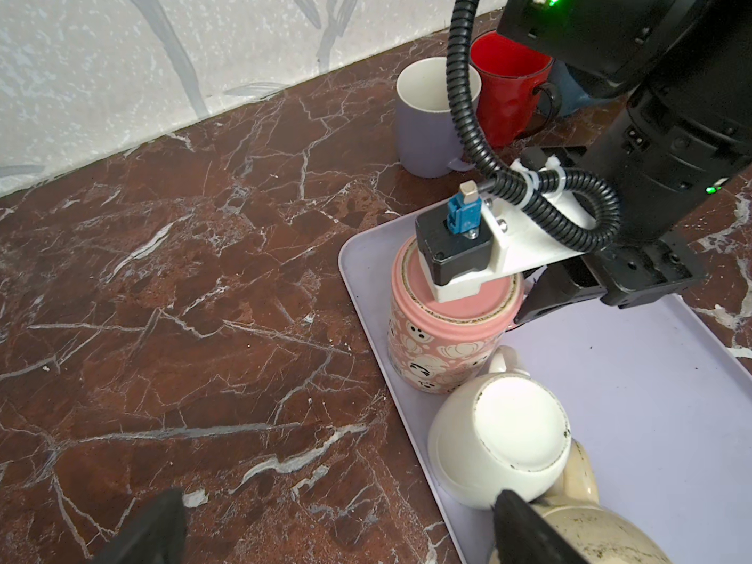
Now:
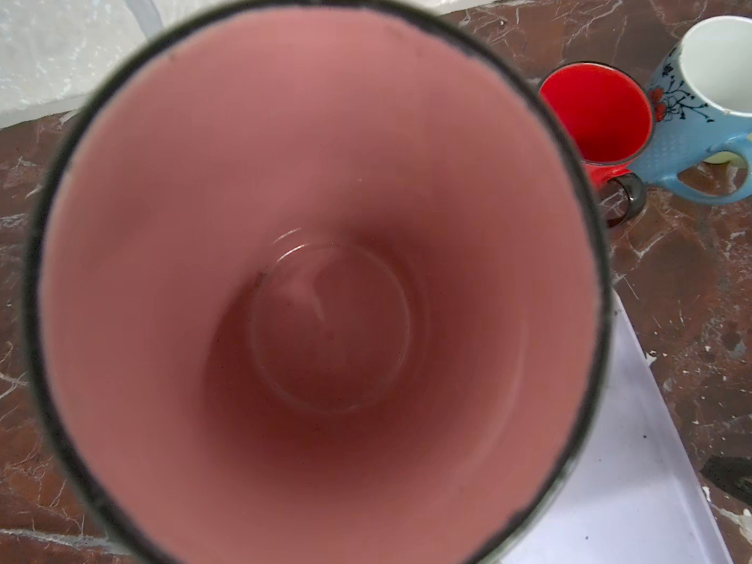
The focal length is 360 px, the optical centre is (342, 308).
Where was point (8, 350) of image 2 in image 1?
[93, 307]
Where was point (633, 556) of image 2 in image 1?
[633, 353]
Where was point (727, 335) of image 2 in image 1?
hidden
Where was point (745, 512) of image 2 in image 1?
[716, 306]
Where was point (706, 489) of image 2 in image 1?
[680, 296]
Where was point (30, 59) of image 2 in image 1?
[103, 116]
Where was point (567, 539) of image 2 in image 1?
[575, 351]
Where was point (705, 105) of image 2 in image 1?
hidden
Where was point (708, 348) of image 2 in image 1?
hidden
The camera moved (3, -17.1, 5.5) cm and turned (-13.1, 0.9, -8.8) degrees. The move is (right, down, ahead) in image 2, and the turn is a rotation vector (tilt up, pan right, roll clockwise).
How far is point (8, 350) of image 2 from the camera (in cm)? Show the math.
In image 1: (93, 307)
Lens distortion: small
Corrected for the turn = (93, 307) rotated by (13.1, -0.9, 8.8) degrees = (84, 182)
Parallax in y = 182 − 350 = -168 px
Pixels from centre = 182 − 308 = -126 px
Depth = (focal length × move down − pixels from centre × move ahead) ÷ parallax = (360 × (-17.1) − (-126) × 5.5) ÷ (-168) = (-6156 − (-693)) ÷ (-168) = -5463 ÷ (-168) = 32.5 cm
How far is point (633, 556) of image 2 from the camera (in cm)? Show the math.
In image 1: (633, 353)
Lens distortion: small, but non-square pixels can throw off triangulation
Estimated depth ≈ 26.8 cm
